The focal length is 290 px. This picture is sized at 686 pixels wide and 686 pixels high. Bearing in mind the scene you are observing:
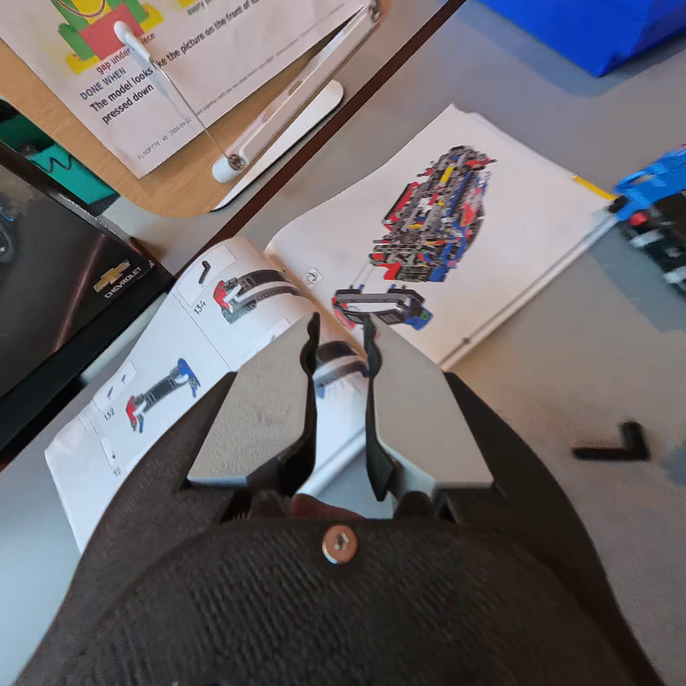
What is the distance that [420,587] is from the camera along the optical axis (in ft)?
0.147

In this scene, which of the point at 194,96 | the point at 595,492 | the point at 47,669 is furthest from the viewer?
the point at 194,96

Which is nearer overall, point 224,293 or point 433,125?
point 224,293

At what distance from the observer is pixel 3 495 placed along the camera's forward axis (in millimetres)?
266

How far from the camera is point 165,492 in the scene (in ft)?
0.200

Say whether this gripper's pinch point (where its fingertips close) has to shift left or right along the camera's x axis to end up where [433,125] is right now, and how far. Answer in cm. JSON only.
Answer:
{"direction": "right", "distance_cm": 9.4}

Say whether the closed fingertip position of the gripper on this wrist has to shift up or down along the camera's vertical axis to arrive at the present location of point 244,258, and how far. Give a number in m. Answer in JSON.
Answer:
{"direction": "up", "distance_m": 0.053}

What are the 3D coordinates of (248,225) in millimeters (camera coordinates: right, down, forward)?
(-102, -127, 310)

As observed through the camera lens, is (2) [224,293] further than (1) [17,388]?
No

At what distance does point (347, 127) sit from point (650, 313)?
1.100 ft

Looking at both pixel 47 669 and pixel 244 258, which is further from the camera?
pixel 244 258

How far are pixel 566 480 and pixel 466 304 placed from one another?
138mm

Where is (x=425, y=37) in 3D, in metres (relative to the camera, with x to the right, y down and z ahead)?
(0.099, -0.368, 0.347)

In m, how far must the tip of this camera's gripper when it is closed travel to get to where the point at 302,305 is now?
0.076

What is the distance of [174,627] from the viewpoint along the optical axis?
0.135 feet

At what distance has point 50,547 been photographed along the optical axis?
0.801 ft

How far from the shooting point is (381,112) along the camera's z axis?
32.3 centimetres

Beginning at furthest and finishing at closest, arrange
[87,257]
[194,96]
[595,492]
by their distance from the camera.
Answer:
[87,257] > [194,96] > [595,492]

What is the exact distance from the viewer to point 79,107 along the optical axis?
0.606 feet

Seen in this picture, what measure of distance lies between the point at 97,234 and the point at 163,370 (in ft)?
0.463

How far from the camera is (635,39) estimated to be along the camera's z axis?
0.240m

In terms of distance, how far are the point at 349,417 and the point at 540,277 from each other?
0.193m

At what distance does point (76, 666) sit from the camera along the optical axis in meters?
0.038

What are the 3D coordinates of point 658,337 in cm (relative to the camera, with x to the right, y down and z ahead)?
(22.6, -0.4, 20.6)

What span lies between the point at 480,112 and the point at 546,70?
0.081 meters

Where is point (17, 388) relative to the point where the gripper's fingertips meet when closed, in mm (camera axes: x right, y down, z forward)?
(-339, 62, 148)

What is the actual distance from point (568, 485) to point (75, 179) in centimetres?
175.9
